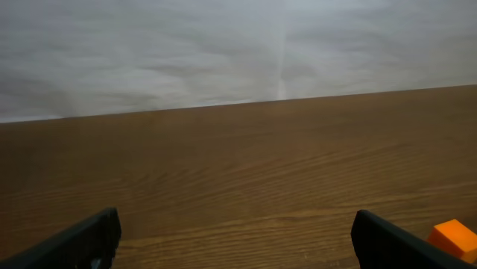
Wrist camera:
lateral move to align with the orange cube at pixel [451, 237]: 19.2 cm to the right
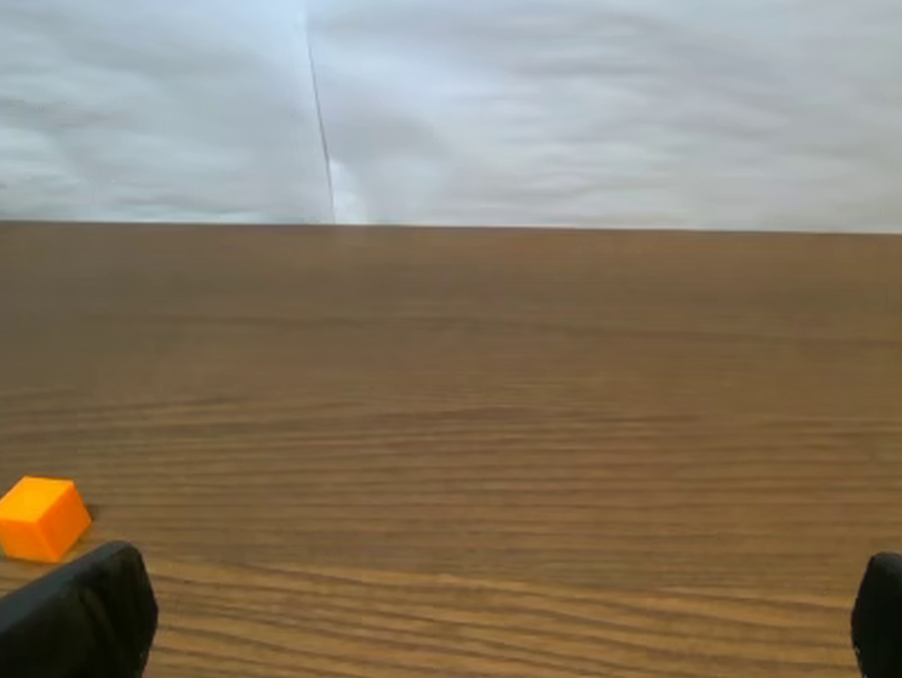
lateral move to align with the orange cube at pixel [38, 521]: 21.4 cm to the left
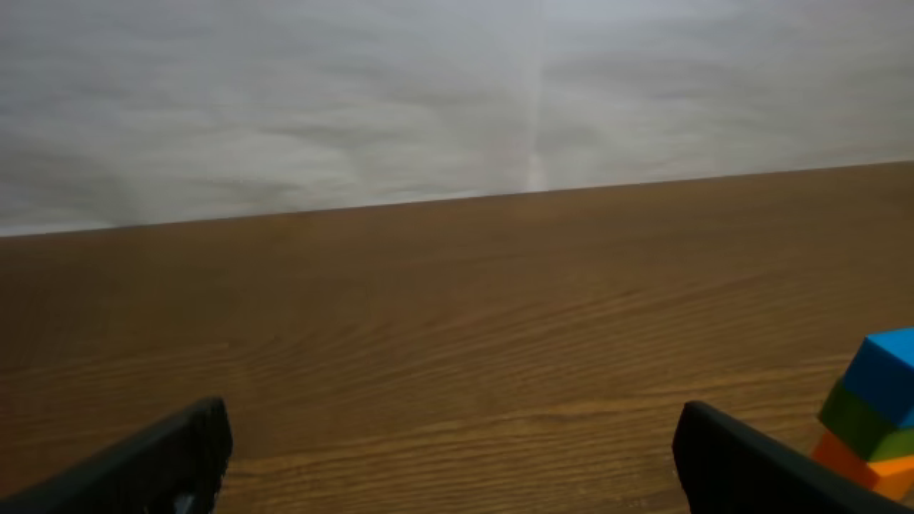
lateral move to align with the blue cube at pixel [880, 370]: 19.1 cm to the right
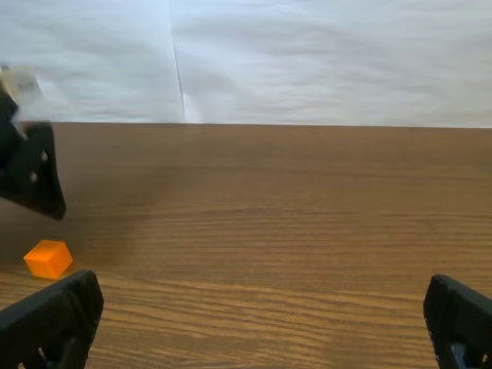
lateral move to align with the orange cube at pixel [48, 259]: 21.4 cm to the left
